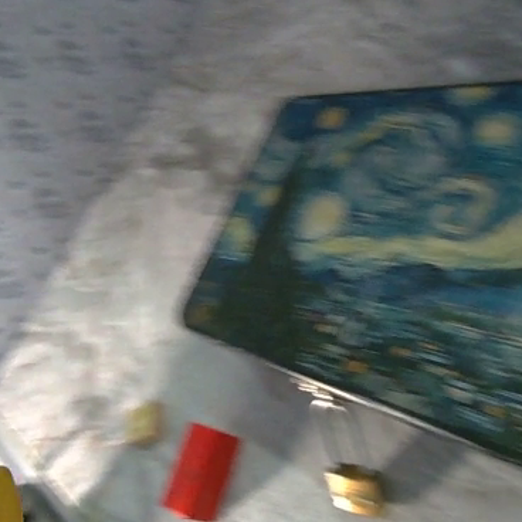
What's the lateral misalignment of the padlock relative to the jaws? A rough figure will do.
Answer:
4 cm right.
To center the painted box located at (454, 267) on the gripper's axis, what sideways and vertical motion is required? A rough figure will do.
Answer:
It's 8 cm right and 3 cm down.
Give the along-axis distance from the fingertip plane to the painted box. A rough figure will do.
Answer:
Close to 16 cm.
